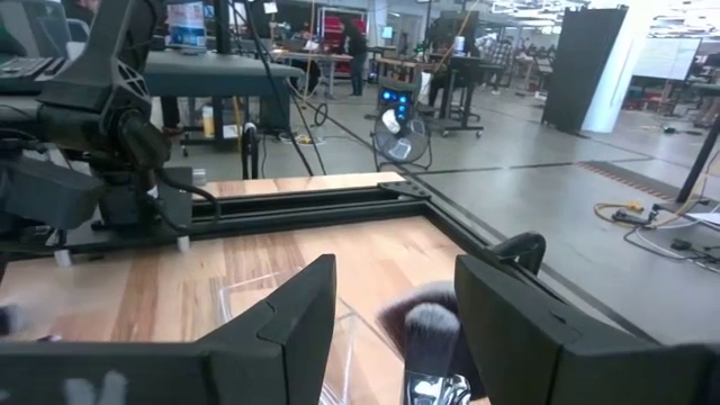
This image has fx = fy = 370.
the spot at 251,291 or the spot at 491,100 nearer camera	The spot at 251,291
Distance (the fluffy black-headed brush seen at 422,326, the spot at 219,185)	0.474 meters
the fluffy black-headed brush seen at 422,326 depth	0.143 meters
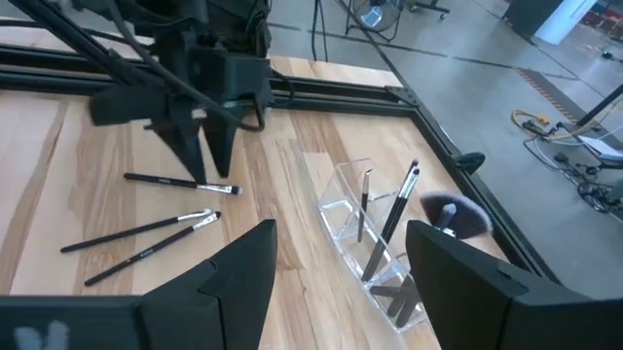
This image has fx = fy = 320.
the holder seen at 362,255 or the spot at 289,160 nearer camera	The holder seen at 362,255
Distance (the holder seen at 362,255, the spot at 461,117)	2.553 meters
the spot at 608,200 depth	2.306 meters
